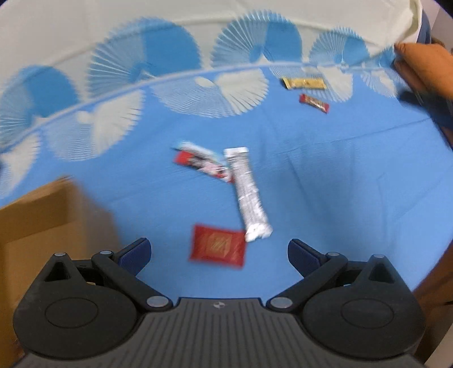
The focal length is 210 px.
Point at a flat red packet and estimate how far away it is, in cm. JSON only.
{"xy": [217, 245], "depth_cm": 29.1}
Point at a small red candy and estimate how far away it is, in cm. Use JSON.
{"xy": [314, 103], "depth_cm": 41.5}
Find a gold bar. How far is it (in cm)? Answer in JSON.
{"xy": [304, 83], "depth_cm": 44.2}
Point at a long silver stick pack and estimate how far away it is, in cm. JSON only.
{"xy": [248, 194], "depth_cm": 32.3}
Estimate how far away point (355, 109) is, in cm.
43.0
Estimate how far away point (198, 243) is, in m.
0.29
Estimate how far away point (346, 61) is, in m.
0.51
